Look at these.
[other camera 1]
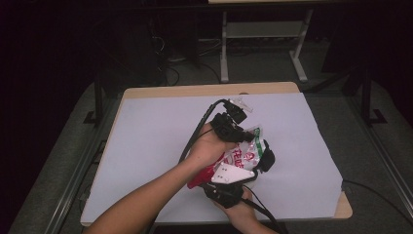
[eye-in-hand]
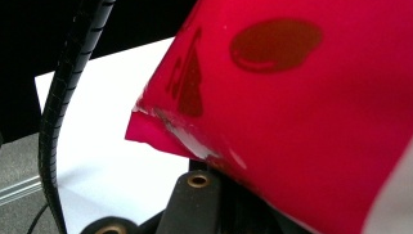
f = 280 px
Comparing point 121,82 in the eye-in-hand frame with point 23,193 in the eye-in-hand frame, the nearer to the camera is point 121,82 in the eye-in-hand frame.
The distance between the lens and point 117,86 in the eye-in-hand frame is 32.4 centimetres.
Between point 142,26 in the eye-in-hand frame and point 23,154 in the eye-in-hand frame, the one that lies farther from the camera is point 23,154 in the eye-in-hand frame.
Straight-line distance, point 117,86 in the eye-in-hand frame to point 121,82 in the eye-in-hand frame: 0.8 centimetres.
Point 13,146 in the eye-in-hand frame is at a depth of 126.4 centimetres.
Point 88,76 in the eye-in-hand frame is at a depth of 34.9 centimetres.
